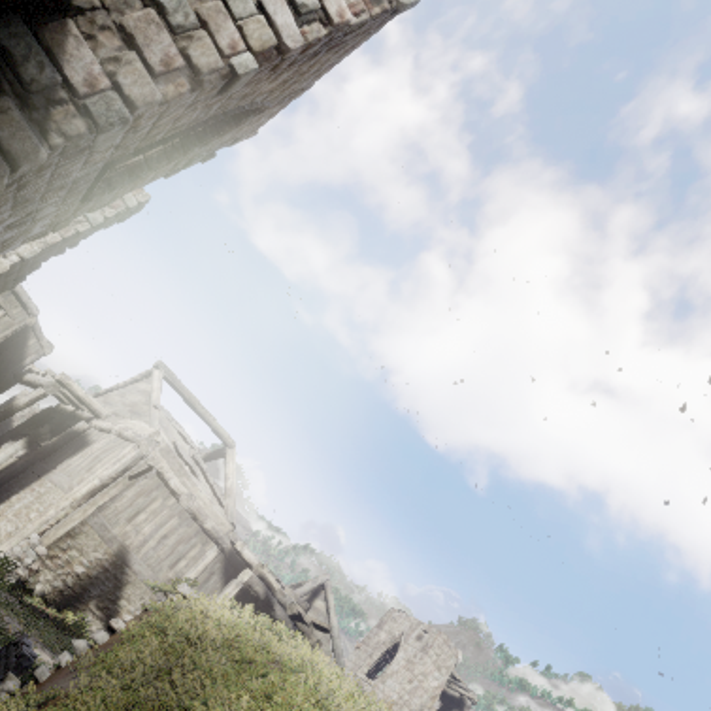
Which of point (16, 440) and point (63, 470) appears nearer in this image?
point (63, 470)

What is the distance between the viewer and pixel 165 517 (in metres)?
21.1

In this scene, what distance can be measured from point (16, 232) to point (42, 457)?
15513mm

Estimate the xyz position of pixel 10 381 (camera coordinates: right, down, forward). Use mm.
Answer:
(-14272, 1006, 26025)

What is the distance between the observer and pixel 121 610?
20250 millimetres

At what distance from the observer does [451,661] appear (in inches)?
1367

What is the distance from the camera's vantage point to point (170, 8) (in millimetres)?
6557

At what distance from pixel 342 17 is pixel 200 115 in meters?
2.33

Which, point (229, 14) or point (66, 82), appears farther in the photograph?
point (229, 14)

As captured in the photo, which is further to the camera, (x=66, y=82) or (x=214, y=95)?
(x=214, y=95)

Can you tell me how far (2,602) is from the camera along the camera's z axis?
1433 cm

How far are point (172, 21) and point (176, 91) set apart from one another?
76 cm

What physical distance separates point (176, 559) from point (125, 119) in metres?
18.2

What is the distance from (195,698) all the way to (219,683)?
0.29m

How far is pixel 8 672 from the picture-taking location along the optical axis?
29.1ft

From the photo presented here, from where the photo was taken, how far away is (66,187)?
8.23m

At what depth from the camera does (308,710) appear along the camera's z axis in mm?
5852

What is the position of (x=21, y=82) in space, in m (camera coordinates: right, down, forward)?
(-3.18, -2.64, 5.84)

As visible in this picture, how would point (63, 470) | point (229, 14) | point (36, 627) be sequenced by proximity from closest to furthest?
1. point (229, 14)
2. point (36, 627)
3. point (63, 470)

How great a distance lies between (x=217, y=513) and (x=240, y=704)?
17.0 metres

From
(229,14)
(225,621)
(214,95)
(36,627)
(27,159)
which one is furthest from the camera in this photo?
(36,627)

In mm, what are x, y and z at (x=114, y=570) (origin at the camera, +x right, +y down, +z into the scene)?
(-7585, 6750, 19970)

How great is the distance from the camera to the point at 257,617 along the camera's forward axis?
8.66 m
